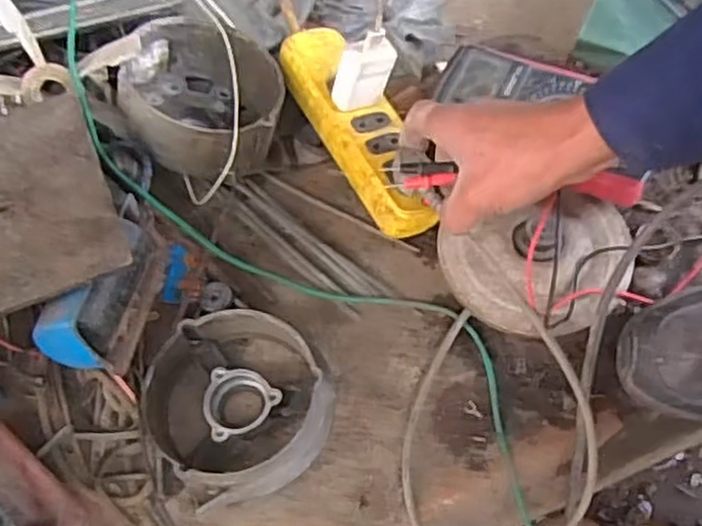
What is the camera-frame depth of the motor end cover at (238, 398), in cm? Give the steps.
Opposite edges: (237, 309), (237, 504)
Real size across the view ≈ 13.3 cm
Size in the image = 504 - 309 = 195 px
Focal length ≈ 720 px
Depth = focal length × real size / size in the image = 720 × 13.3 / 195 = 49.1 cm
